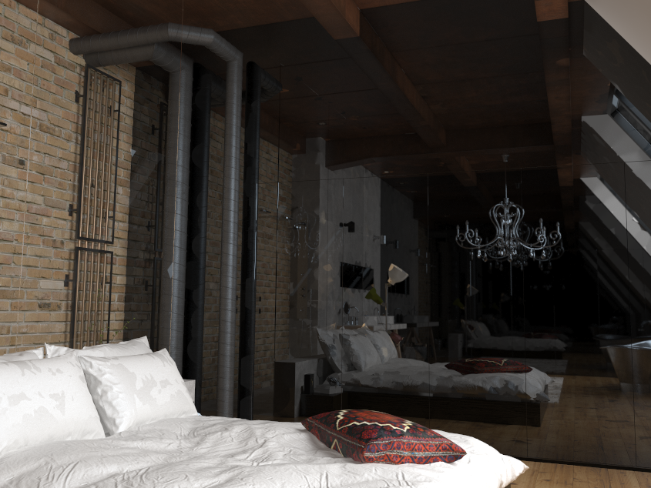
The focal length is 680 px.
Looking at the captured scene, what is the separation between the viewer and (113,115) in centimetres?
414

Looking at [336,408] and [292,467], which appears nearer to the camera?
[292,467]

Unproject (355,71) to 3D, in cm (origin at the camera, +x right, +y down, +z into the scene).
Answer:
(24, -137, 538)

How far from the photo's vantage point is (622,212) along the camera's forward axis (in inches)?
183

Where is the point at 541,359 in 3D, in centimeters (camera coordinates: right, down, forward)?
(147, 78, 472)

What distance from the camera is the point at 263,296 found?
5.47 metres

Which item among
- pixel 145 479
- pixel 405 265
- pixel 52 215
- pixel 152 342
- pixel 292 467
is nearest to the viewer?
pixel 145 479

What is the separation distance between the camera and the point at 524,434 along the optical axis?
4.72 metres

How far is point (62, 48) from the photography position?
3.72m

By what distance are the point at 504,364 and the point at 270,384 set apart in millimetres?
1784

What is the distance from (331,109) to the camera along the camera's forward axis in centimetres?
542

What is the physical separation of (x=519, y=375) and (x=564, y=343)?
0.37 m

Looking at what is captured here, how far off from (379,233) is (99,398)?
8.54ft

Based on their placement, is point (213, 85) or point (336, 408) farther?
point (213, 85)

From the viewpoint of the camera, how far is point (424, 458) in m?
2.68

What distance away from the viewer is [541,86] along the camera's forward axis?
193 inches

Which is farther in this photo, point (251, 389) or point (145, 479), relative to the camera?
point (251, 389)

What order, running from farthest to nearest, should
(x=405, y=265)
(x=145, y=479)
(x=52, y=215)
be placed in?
(x=405, y=265)
(x=52, y=215)
(x=145, y=479)

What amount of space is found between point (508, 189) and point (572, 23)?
1.25 m

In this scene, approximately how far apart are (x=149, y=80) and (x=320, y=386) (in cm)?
256

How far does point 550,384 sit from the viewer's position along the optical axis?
4.69 metres

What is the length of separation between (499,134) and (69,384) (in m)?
3.42

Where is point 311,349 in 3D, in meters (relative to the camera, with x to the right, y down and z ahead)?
(-0.11, 0.82, 5.29)
